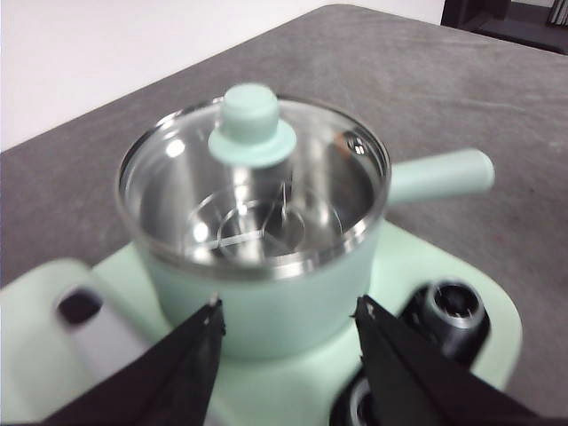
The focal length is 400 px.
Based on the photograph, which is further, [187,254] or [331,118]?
[331,118]

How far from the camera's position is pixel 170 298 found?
0.22 metres

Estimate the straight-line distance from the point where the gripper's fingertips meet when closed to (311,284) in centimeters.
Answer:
7.8

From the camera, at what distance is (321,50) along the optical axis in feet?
2.28

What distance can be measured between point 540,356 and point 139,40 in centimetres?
60.6

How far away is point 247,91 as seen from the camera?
0.22 meters

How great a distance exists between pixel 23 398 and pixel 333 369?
166 millimetres

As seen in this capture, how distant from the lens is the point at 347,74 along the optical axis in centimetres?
62.8

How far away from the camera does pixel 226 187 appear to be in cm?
24.4

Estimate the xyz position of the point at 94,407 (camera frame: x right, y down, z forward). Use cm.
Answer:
(-3.4, 3.4, 7.1)

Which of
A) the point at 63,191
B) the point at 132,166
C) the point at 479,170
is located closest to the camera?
the point at 132,166

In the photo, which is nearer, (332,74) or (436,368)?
(436,368)

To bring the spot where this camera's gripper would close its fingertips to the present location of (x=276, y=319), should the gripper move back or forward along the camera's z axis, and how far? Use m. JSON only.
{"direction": "forward", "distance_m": 0.090}

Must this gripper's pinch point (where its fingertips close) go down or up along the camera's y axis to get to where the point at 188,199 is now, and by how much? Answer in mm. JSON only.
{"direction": "up", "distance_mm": 38}

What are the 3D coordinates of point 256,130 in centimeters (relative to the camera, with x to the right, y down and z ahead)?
(-1.8, -4.5, 21.6)

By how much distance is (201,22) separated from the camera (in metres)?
0.65

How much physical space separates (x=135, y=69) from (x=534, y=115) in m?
0.56

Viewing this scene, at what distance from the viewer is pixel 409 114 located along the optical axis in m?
0.55

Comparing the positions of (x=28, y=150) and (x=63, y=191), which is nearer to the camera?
(x=63, y=191)

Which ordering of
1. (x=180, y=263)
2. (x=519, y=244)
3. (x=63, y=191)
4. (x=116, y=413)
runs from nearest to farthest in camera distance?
(x=116, y=413) < (x=180, y=263) < (x=519, y=244) < (x=63, y=191)

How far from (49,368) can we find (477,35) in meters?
0.79

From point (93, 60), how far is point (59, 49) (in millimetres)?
46

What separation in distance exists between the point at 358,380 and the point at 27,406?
6.80 inches

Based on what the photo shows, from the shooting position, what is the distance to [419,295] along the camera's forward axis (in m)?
0.28

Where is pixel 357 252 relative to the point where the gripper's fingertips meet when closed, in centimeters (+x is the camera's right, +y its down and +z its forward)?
(3.4, -0.9, 8.9)

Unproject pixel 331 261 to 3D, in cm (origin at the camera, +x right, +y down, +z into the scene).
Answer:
(2.0, 2.4, 19.8)

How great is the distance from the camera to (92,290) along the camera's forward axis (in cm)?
20.8
